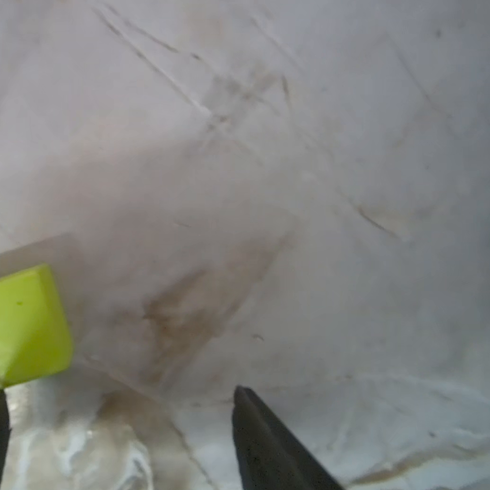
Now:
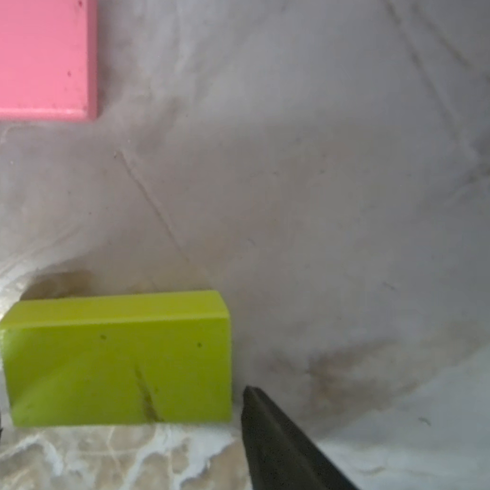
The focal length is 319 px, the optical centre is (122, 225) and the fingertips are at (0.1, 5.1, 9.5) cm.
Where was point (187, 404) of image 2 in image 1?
[25, 362]
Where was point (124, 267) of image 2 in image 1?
out of view
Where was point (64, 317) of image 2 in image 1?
out of view
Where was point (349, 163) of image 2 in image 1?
[119, 137]
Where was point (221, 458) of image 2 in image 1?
[99, 423]
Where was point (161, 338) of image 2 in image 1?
out of view
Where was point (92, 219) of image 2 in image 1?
out of view
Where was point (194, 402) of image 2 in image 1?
[31, 359]
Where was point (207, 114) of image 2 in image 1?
[4, 126]
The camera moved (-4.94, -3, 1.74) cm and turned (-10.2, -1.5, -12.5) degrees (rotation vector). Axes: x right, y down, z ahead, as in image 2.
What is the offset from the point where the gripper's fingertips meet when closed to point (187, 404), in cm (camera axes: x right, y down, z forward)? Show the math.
Same point in image 1: (25, 362)
Lens distortion: small
Without the rotation = (25, 362) rotated by (10.2, 1.5, 12.5) degrees = (19, 277)
Parallax in x = 19 - 187 = -168 px
Pixels from centre = 19 - 122 = -103 px
Depth = (focal length * move right - pixels from centre * move ahead) / parallax = (319 * (-4.94) - (-103) * 1.74) / (-168) = (-1575.86 - (-179.22)) / (-168) = -1396.64 / (-168) = 8.3 cm
Right of the camera ≈ 1.7 cm
Down from the camera ≈ 4.4 cm
From the fingertips = (right, down, depth) - fingertips = (1.7, 4.4, 8.3) - (0.1, 5.1, 9.5) = (1.6, -0.7, -1.2) cm
Would the fingertips close on that exact spot? maybe
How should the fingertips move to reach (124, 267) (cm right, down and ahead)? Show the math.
Same point in image 1: out of view, so can't triangulate
Depth by eye ≈ 9.3 cm
Right of the camera = (x - centre x) * depth / focal length = (124 - 122) * 9.3 / 319 = 0.1 cm
Down from the camera = (y - centre y) * depth / focal length = (267 - 225) * 9.3 / 319 = 1.2 cm
From the fingertips = (right, down, depth) - fingertips = (0.1, 1.2, 9.3) - (0.1, 5.1, 9.5) = (0.0, -3.9, -0.2) cm
Would the fingertips close on that exact spot? no
